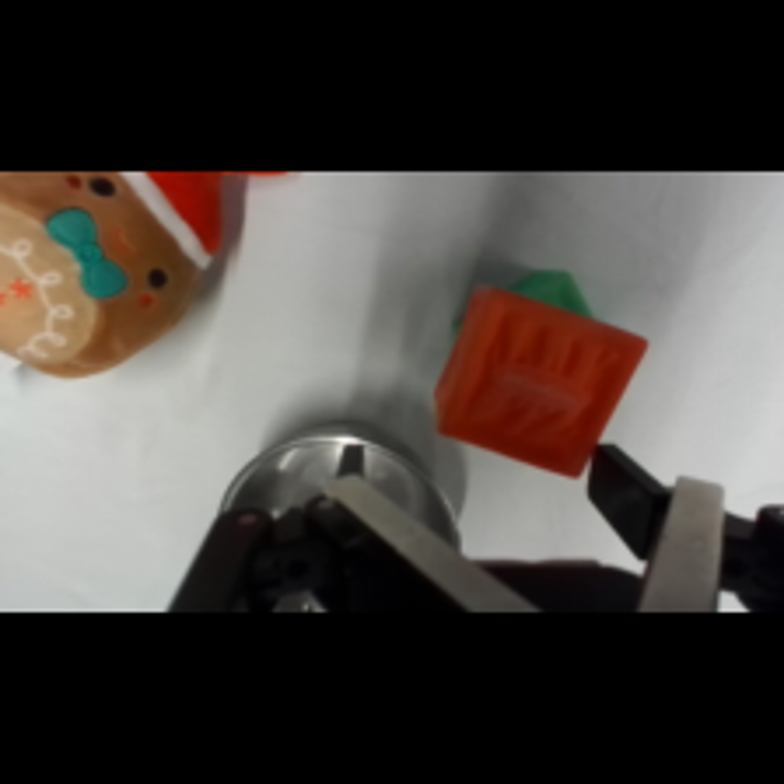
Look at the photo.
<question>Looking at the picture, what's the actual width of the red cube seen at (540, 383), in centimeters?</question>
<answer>About 5.8cm.</answer>
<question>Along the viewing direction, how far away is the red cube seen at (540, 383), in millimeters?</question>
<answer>About 149mm.</answer>
